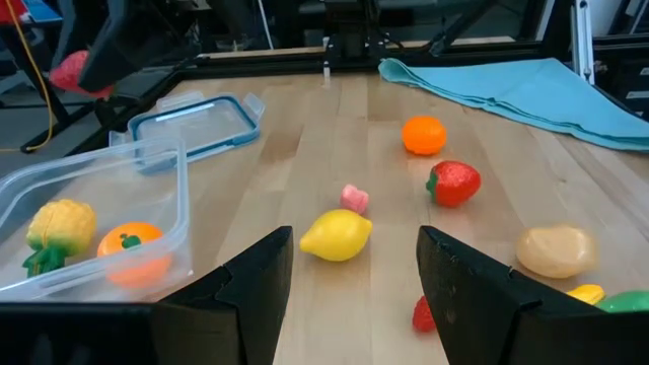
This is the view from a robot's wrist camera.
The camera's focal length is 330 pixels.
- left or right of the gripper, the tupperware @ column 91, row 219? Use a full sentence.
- Relative to the end effector, the tupperware @ column 91, row 219 falls on the left.
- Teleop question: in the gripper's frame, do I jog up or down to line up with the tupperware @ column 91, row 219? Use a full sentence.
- In the gripper's own frame, the vertical direction toward the tupperware @ column 91, row 219 is down.
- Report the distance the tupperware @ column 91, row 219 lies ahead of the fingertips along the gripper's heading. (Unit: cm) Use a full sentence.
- The gripper's remaining advance to be level with the tupperware @ column 91, row 219 is 18.8 centimeters.
